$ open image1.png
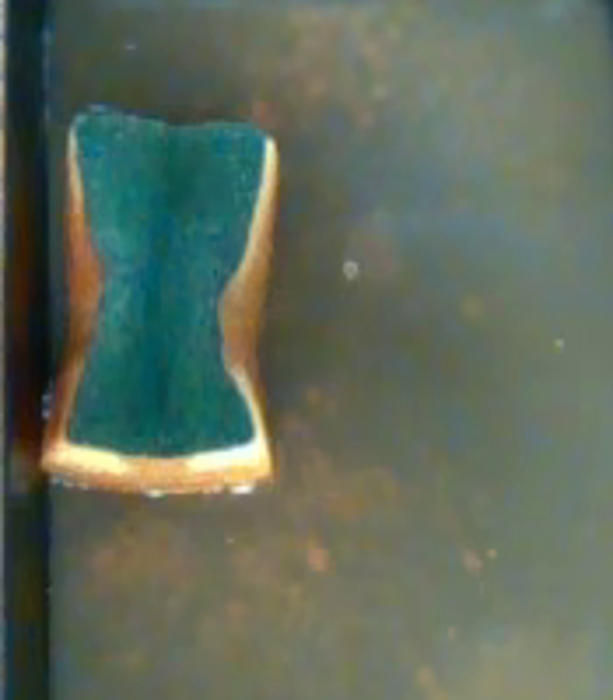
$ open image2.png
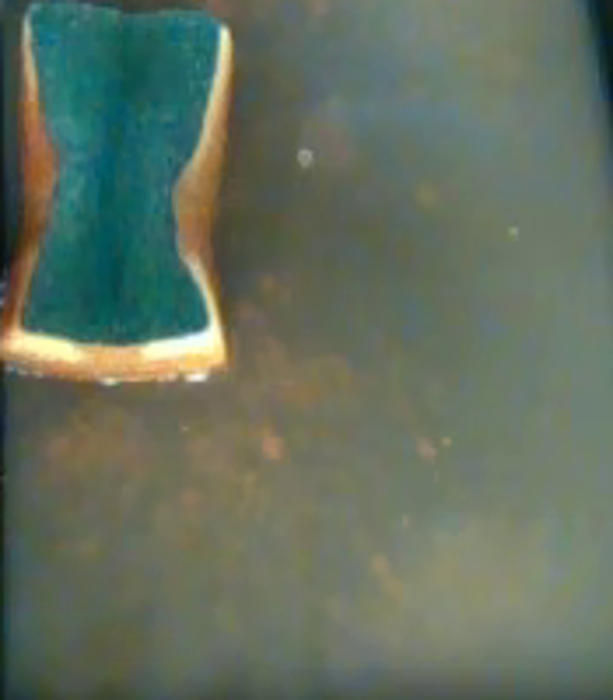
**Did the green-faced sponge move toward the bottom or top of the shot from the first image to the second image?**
top

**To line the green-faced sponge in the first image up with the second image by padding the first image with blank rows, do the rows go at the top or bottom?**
bottom

